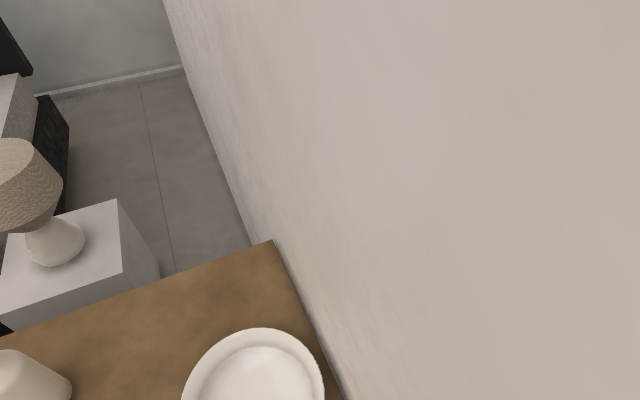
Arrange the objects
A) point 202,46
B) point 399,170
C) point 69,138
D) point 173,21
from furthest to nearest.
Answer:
point 69,138, point 173,21, point 202,46, point 399,170

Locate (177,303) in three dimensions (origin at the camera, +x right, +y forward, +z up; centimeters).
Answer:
(-31.9, 79.8, -23.2)

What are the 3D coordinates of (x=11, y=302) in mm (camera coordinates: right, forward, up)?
(-1030, 1190, -342)

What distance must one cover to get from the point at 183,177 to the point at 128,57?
4.958 ft

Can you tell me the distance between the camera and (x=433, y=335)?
24.5cm

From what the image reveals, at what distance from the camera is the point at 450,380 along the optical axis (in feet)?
0.796

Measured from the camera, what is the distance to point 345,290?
42.3 cm

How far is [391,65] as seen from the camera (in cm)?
18.9

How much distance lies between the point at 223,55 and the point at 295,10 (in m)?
0.492

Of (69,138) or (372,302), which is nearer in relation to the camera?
(372,302)

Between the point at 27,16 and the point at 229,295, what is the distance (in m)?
3.074

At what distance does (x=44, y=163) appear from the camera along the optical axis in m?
1.100

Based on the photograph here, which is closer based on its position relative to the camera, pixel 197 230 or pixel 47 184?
pixel 47 184

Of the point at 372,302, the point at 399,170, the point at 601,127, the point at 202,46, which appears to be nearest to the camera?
the point at 601,127

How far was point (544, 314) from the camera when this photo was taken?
145 mm

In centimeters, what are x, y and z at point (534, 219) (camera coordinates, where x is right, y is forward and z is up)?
(8.1, 13.5, -0.7)

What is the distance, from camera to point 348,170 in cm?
29.3

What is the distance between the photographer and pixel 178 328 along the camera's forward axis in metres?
0.759

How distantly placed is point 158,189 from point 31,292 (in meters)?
1.107

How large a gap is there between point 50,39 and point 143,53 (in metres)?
0.648

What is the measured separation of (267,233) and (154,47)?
2.820 metres

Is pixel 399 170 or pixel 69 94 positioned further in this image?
pixel 69 94

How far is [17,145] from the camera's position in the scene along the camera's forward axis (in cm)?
107.4
